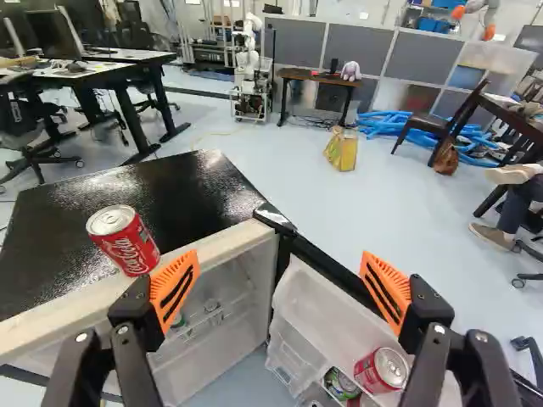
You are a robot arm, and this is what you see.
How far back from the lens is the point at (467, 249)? About 146.9 centimetres
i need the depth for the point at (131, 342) About 9.7 centimetres
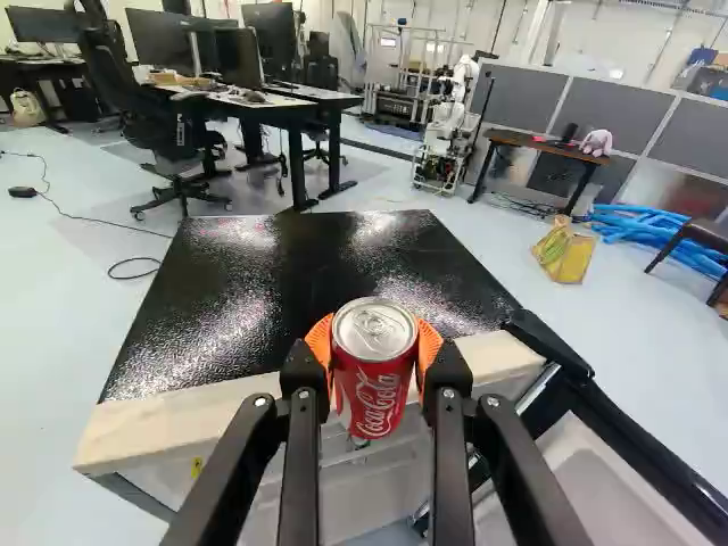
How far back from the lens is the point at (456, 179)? About 277.4 centimetres
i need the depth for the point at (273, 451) About 12.0 centimetres
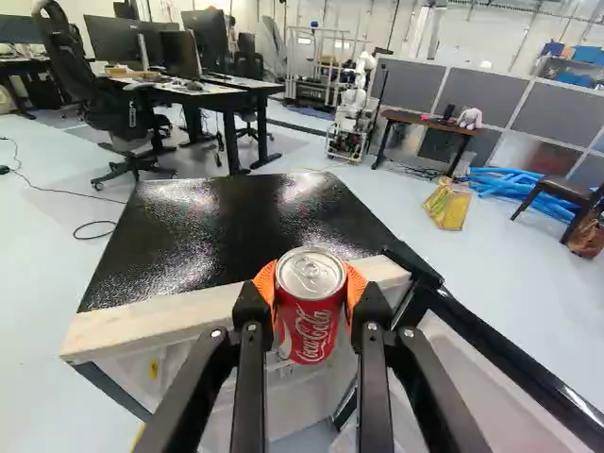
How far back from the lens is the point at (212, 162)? About 256.6 centimetres
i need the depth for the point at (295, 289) About 16.3 centimetres
